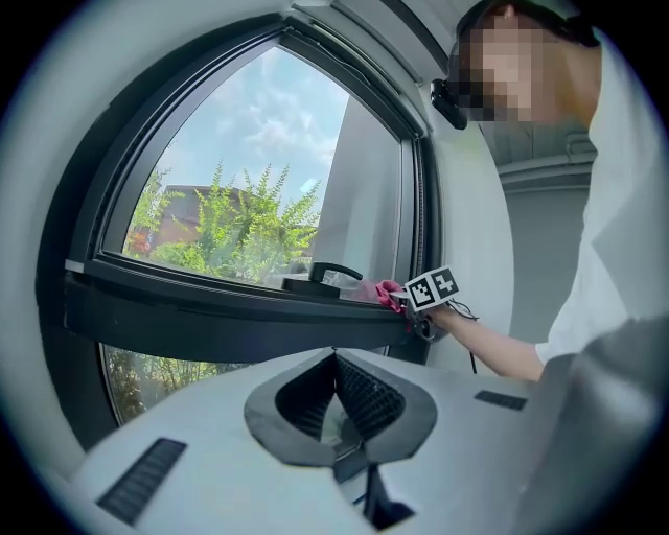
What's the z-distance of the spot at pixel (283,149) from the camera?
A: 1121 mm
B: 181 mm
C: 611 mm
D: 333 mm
D
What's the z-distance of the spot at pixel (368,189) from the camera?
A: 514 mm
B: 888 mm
A
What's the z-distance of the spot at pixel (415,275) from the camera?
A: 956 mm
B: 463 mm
B
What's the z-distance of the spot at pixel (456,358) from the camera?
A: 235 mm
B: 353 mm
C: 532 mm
B
